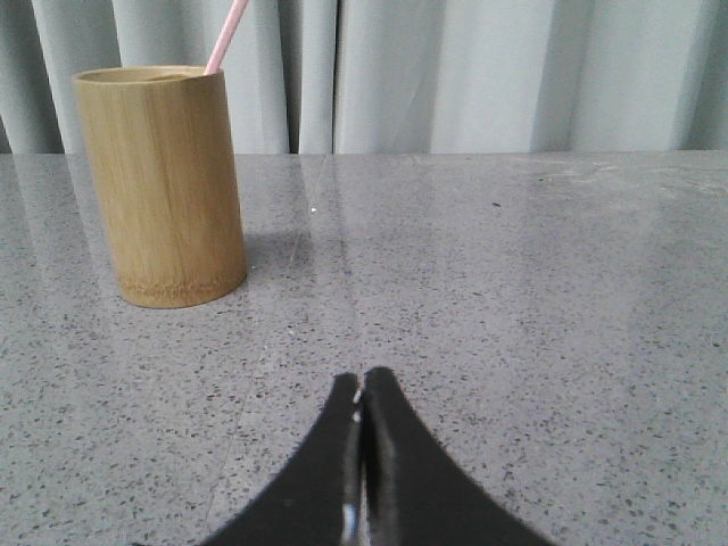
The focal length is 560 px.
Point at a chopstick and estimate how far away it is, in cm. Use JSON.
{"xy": [225, 34], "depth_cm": 31.1}
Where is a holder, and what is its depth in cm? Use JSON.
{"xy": [162, 185], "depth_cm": 30.0}
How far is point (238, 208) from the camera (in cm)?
35.2
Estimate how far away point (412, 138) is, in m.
0.70
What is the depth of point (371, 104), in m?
0.66
